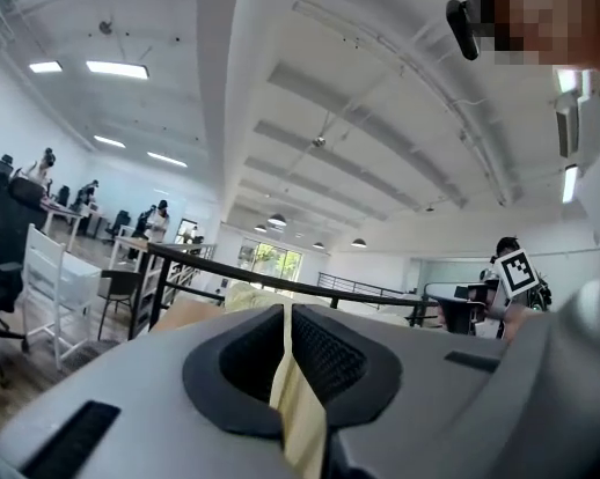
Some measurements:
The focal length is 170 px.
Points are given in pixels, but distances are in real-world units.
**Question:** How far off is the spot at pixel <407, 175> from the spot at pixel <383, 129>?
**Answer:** 173 centimeters

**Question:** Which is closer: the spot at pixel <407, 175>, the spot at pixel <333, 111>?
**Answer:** the spot at pixel <333, 111>

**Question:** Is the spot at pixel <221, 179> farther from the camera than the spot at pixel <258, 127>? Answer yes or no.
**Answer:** no

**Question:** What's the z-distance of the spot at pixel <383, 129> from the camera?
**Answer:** 269 centimeters

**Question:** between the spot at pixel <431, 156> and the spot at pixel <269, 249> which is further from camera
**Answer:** the spot at pixel <269, 249>

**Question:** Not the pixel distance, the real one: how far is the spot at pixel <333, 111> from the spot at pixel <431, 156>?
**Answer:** 230 centimeters

